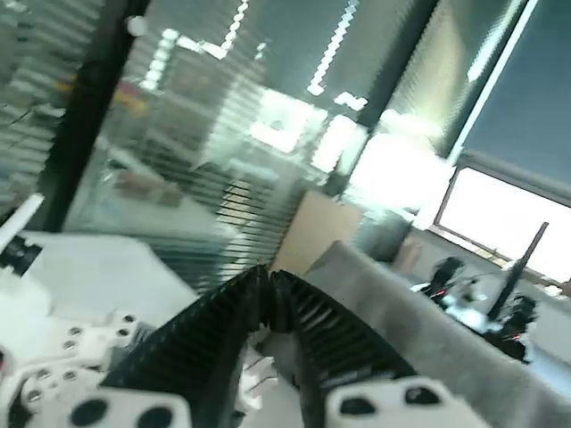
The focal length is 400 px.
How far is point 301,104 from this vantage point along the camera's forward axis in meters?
1.312

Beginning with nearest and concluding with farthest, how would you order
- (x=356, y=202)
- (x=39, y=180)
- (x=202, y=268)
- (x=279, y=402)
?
(x=279, y=402)
(x=39, y=180)
(x=202, y=268)
(x=356, y=202)

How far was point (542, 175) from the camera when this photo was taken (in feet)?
7.130

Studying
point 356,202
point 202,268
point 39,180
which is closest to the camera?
point 39,180

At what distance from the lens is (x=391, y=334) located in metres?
0.463

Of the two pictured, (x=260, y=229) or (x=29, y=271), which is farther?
(x=260, y=229)

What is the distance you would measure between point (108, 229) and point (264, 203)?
54.0 centimetres

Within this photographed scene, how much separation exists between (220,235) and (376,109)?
867mm

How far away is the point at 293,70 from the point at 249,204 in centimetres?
43.8

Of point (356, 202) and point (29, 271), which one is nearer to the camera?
point (29, 271)

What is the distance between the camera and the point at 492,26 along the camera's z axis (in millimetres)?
2072

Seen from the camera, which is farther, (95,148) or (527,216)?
(527,216)

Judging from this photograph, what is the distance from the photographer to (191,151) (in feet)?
3.426

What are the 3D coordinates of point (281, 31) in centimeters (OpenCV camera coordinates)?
(-3.3, -51.2, 112.9)

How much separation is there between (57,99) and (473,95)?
2.106 meters

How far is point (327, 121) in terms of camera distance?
1460 millimetres

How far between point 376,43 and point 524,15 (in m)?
1.212

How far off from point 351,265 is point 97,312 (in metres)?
0.348

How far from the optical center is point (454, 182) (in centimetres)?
234.9

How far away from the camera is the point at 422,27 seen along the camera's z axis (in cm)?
169.7

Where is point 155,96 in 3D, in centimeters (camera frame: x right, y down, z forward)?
(-31.1, -26.6, 91.1)

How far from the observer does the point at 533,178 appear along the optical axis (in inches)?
85.79

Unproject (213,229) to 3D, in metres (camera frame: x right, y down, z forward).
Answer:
(-0.242, 0.046, 1.220)
